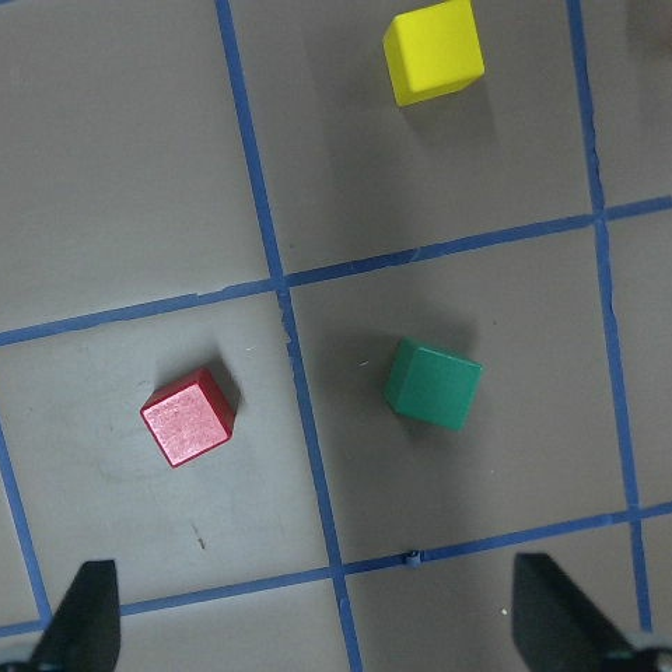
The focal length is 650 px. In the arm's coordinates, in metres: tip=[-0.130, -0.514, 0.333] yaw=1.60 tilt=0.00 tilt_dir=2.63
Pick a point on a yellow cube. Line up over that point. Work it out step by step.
Yellow cube: pixel (431, 45)
Going straight down, the gripper lands at: (278, 364)
Gap right in the picture ~ 0.100 m
Gap up in the picture ~ 0.213 m
Picture right, in the arm's axes = (cos(yaw), sin(yaw)) = (cos(1.60), sin(1.60)) = (-0.029, 1.000)
Picture up, in the arm's axes = (-sin(yaw), cos(yaw)) = (-1.000, -0.029)
Move = gap right * picture right + gap up * picture up = 0.100 * (-0.029, 1.000) + 0.213 * (-1.000, -0.029) = (-0.216, 0.094) m
New position = tip + move = (-0.130, -0.514) + (-0.216, 0.094) = (-0.346, -0.420) m
Length of the move = sqrt((-0.216)**2 + 0.094**2) = 0.236 m
Already lined up (within 0.02 m)? 0.236 >= 0.02, so no
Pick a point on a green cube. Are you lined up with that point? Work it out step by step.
Green cube: pixel (431, 385)
Going straight down, the gripper lands at: (278, 364)
Gap right in the picture ~ 0.104 m
Gap up in the picture ~ -0.009 m
Picture right, in the arm's axes = (cos(yaw), sin(yaw)) = (cos(1.60), sin(1.60)) = (-0.029, 1.000)
Picture up, in the arm's axes = (-sin(yaw), cos(yaw)) = (-1.000, -0.029)
Move = gap right * picture right + gap up * picture up = 0.104 * (-0.029, 1.000) + (-0.009) * (-1.000, -0.029) = (0.006, 0.104) m
New position = tip + move = (-0.130, -0.514) + (0.006, 0.104) = (-0.124, -0.410) m
Length of the move = sqrt(0.006**2 + 0.104**2) = 0.104 m
Lined up (within 0.02 m)? 0.104 >= 0.02, so no
